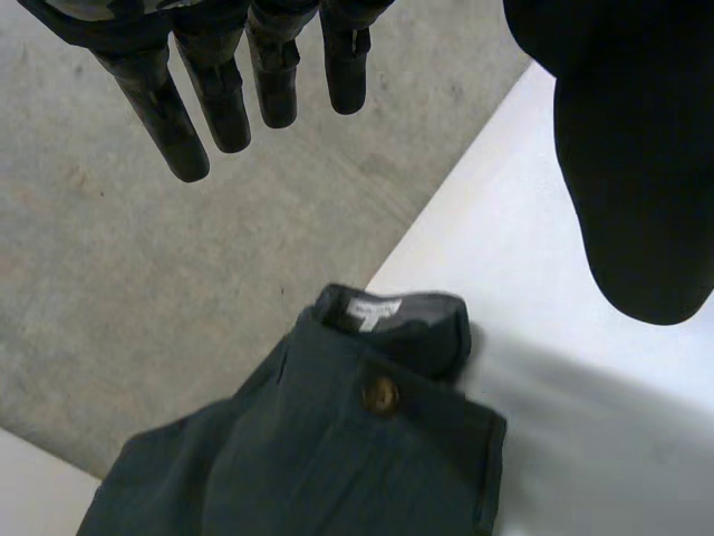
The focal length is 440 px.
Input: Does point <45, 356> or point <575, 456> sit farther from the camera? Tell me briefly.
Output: Given point <45, 356> and point <575, 456>, the farther one from the lens is point <45, 356>.
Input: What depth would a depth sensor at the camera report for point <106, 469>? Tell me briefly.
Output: Along the camera's viewing axis, point <106, 469> is 24.2 in out.
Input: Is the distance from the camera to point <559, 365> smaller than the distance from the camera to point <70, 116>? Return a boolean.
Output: True
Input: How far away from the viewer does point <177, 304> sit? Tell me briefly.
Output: From where the picture was taken, point <177, 304> is about 24.5 in away.
